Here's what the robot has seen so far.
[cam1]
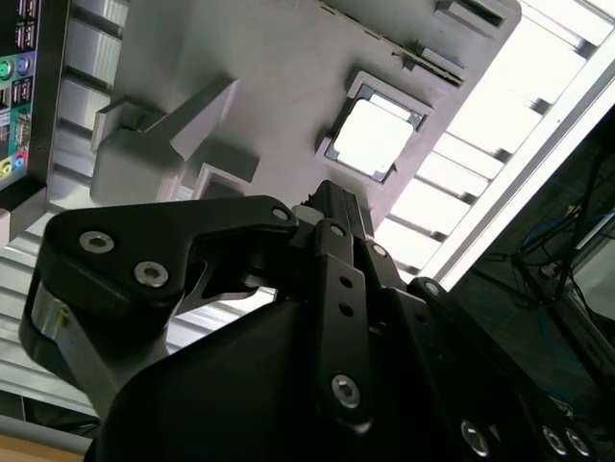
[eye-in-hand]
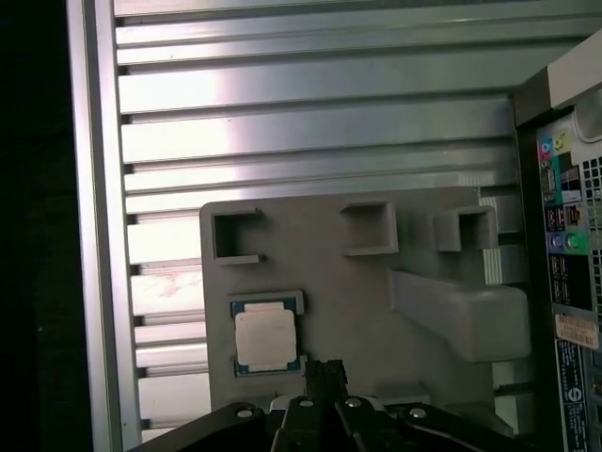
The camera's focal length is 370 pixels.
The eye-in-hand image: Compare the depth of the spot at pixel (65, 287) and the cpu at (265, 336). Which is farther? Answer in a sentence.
It's the spot at pixel (65, 287).

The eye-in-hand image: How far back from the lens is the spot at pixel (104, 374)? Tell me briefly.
28.6 cm.

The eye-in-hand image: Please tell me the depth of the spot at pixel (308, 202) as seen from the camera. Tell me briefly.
28.8 cm from the camera.

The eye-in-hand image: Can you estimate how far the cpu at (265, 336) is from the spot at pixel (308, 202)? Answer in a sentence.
That's roughly 10.4 cm.

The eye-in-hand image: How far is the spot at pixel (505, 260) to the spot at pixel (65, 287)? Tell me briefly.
Roughly 120.5 cm.

